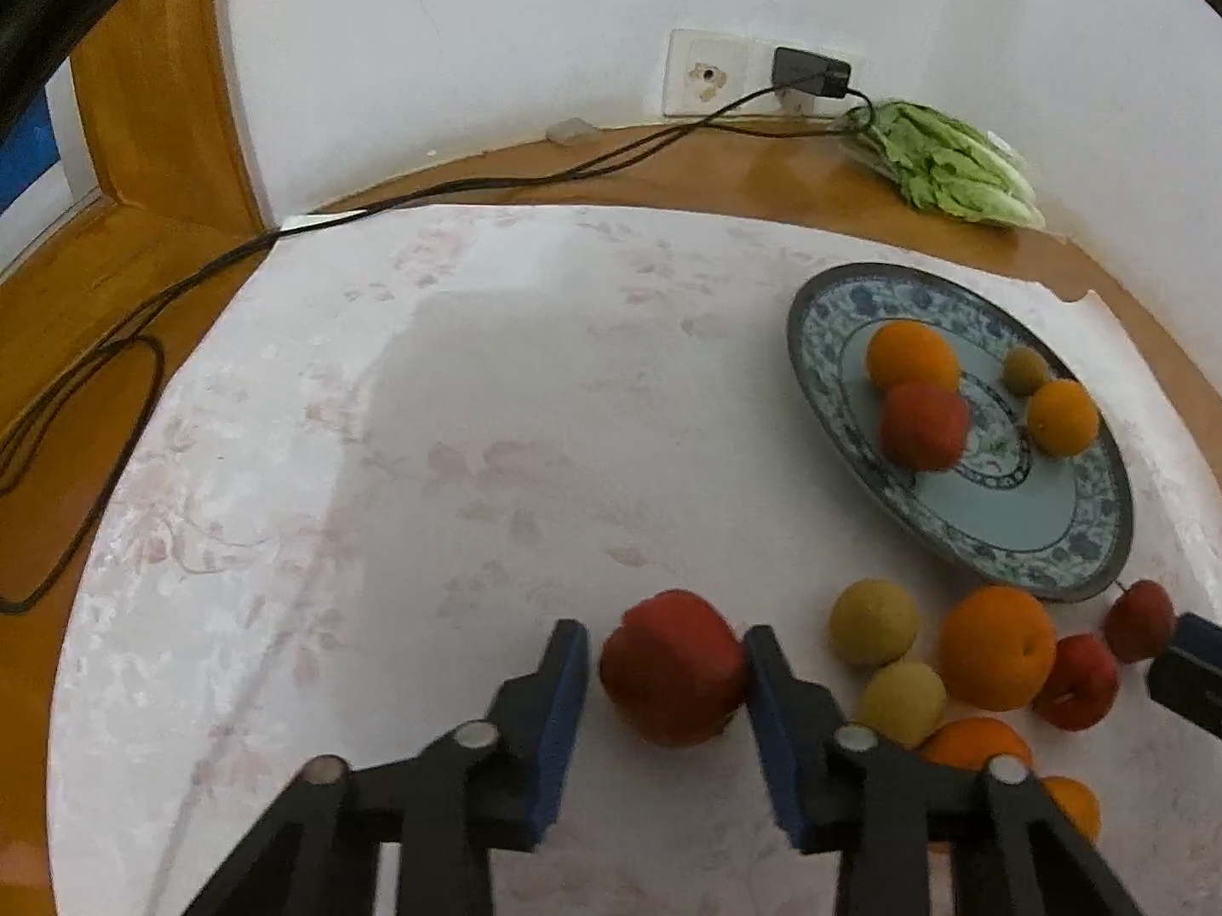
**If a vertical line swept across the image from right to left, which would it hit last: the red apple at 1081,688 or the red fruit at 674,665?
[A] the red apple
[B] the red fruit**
[B] the red fruit

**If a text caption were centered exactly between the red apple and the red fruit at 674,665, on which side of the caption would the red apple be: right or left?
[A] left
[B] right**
[B] right

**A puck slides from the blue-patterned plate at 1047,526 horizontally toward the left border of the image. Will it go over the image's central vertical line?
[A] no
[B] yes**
[B] yes

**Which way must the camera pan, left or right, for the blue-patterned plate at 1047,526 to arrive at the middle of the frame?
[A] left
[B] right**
[B] right

